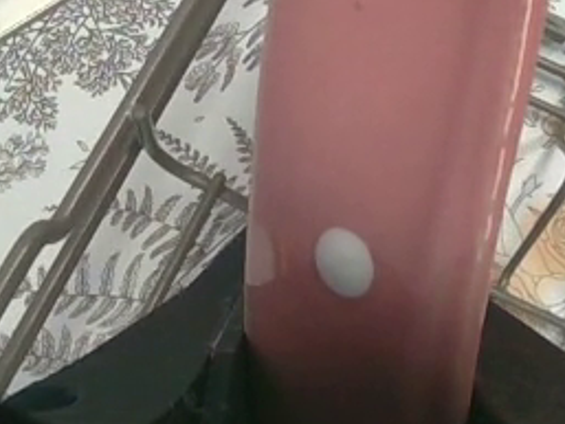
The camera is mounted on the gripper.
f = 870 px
the point at (473, 218) depth (centimetres): 7.6
the point at (240, 392)/the point at (440, 108) closer to camera: point at (440, 108)
the point at (73, 337) camera depth (centimetres): 28.8
the point at (440, 108) to the point at (240, 392) straight line (centimetres): 4.0
the point at (198, 161) distance from viewpoint (centimetres): 30.3
lens-to-point at (34, 97) distance (centimetres): 30.7
